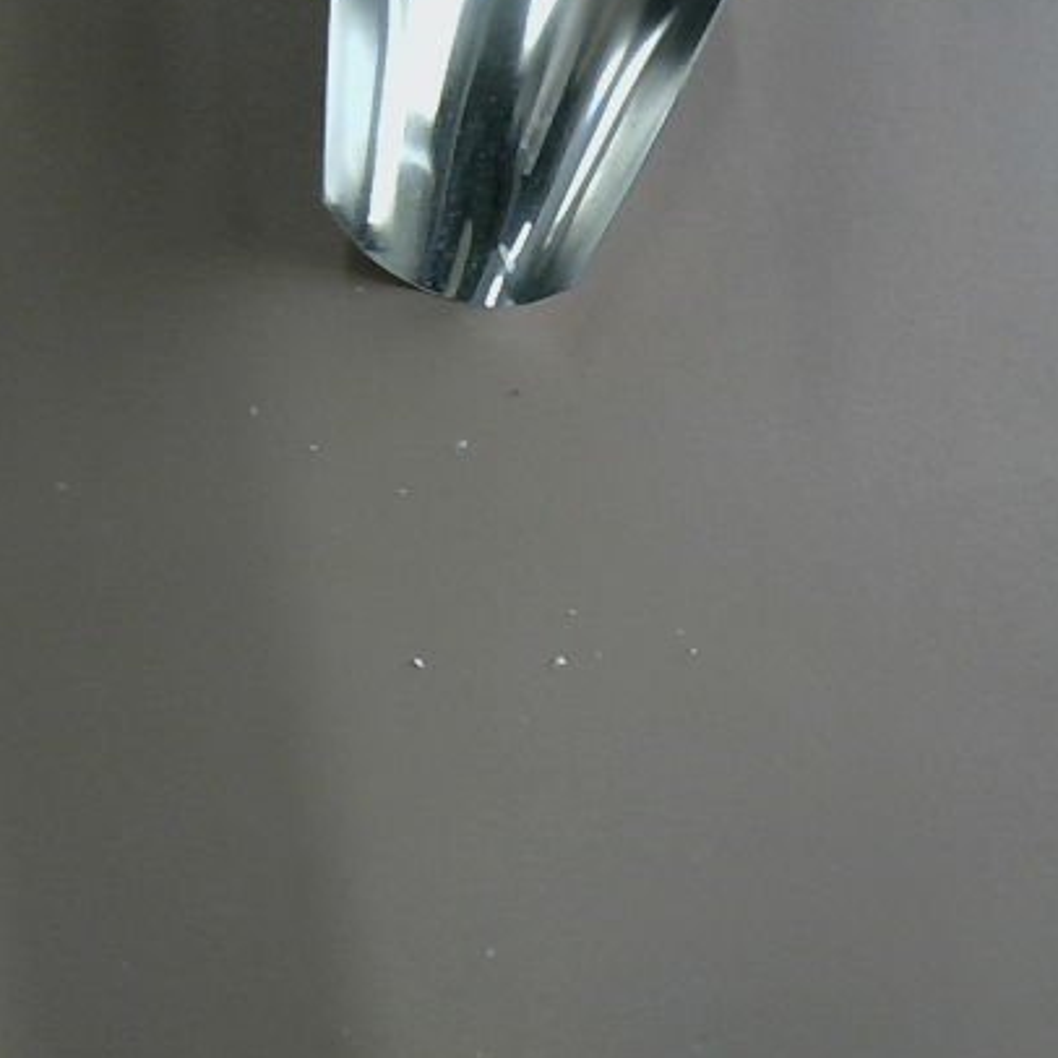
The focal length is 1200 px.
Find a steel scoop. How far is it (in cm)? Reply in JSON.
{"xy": [517, 19], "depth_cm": 30.3}
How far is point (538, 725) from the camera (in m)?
0.344
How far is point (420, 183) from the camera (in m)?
0.310
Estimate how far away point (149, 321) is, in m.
0.323
